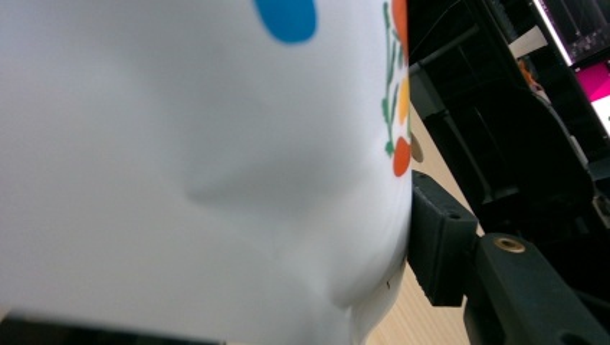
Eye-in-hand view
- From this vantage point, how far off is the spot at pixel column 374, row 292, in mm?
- It's 83 mm away.
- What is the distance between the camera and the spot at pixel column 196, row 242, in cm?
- That's 4.8 cm.
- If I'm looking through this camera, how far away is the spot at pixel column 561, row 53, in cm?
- About 140.8 cm.
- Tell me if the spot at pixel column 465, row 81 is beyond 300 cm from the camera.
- No
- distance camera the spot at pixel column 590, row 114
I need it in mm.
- Depth: 1431 mm.
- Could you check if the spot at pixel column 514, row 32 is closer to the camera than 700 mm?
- No
